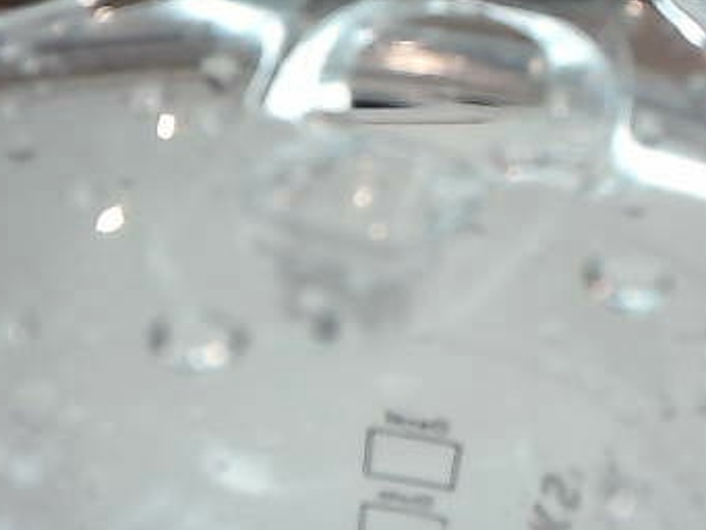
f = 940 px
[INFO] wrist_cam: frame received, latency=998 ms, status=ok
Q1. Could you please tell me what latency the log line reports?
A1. 998 ms

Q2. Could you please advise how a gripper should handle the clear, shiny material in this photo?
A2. Approach it slowly and grip it gently, as its transparent edges are hard to make out.

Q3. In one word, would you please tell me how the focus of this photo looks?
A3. Blurry

Q4. The point @ (x=406, y=280) farther than pixel (x=79, y=508) by in m? Format: JSON
A4. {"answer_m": 0.084}

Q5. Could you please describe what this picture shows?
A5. It is a blurry close-up of a clear, shiny, bubble-like material over a pale grey surface with small printed rectangles and some lettering.

